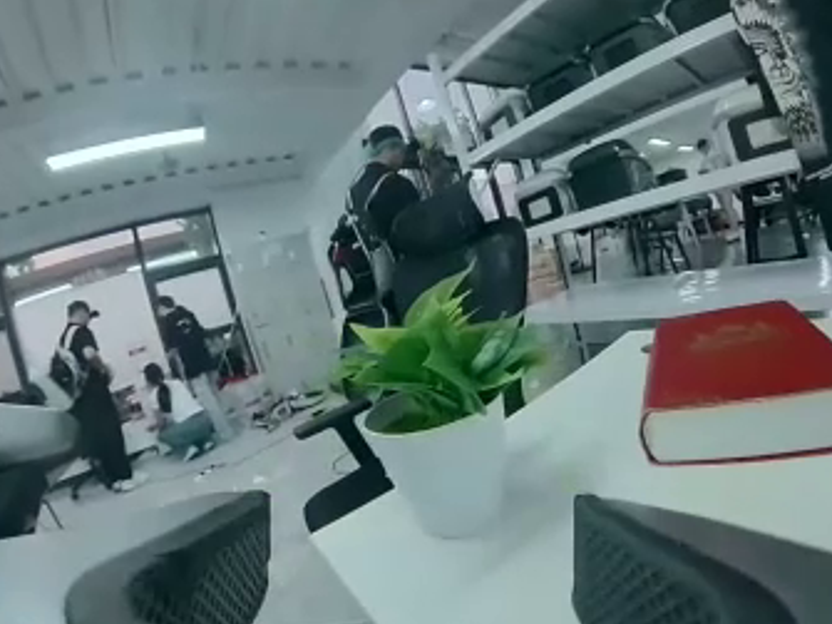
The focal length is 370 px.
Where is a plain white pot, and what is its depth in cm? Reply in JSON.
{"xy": [448, 463], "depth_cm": 24.4}
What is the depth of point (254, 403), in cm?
415.5
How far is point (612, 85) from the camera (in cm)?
109.2
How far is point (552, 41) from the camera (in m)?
1.500
